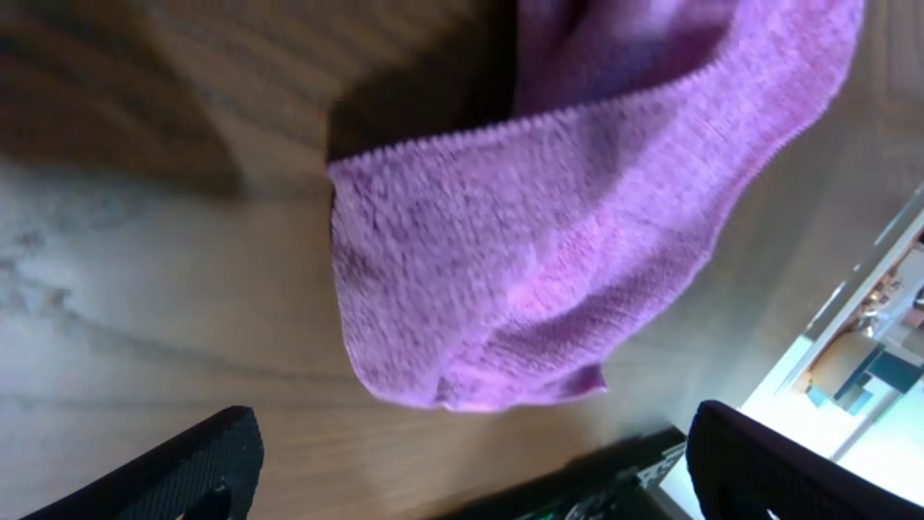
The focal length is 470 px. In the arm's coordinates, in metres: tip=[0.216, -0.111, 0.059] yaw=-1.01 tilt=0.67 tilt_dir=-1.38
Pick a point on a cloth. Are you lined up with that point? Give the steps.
Cloth: at (527, 228)
Spot straight below the gripper: (348, 286)
Error right in the picture ≈ 0.047 m
Error up in the picture ≈ 0.011 m
Picture right, in the arm's axes = (cos(yaw), sin(yaw)) = (cos(-1.01), sin(-1.01)) = (0.532, -0.847)
Picture up, in the arm's axes = (-sin(yaw), cos(yaw)) = (0.847, 0.532)
Move = error right × picture right + error up × picture up = 0.047 × (0.532, -0.847) + 0.011 × (0.847, 0.532) = (0.034, -0.034) m
Target = tip + move = (0.216, -0.111) + (0.034, -0.034) = (0.250, -0.145) m
Distance to move = √(0.034² + (-0.034)²) = 0.048 m
Lined up (within 0.02 m)? 0.048 ≥ 0.02, so no
